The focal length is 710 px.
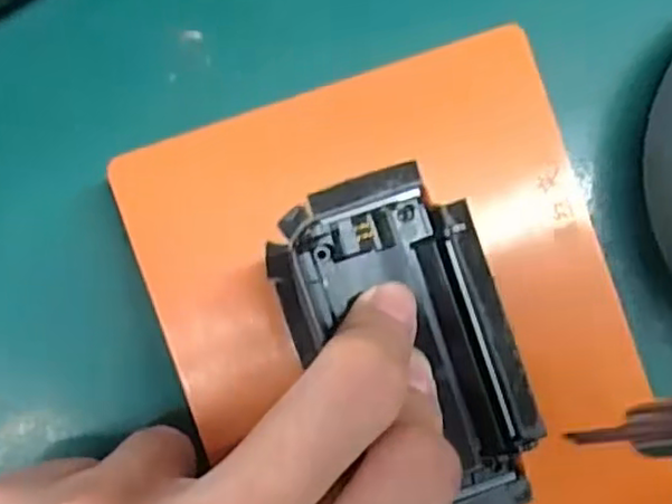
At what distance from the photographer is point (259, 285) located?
174 millimetres

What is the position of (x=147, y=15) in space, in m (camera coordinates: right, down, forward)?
(-0.052, -0.064, 0.198)

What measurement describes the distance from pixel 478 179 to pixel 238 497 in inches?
4.13

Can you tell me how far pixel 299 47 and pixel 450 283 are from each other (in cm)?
8.1

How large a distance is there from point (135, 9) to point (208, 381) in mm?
104

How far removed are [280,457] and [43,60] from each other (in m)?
0.132

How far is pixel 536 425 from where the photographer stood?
0.184 metres

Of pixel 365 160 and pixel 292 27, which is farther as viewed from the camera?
pixel 292 27

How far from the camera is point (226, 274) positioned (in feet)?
0.568

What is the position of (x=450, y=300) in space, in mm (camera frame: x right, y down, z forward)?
(27, 13, 186)

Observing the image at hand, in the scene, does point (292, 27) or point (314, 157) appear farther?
point (292, 27)

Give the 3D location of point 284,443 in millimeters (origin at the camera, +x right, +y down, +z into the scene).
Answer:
(-9, 34, 125)

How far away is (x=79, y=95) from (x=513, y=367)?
5.37 inches

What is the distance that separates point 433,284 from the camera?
0.186m

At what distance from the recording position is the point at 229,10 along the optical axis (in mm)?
203

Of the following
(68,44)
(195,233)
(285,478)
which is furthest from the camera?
(68,44)

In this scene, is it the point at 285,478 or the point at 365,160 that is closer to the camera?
the point at 285,478

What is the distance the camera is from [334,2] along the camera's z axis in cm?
21.7

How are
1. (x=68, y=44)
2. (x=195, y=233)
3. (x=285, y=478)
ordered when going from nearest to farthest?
(x=285, y=478), (x=195, y=233), (x=68, y=44)

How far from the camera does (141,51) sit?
19.8cm

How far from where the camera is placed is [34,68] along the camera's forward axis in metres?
0.193

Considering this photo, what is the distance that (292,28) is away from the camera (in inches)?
8.36
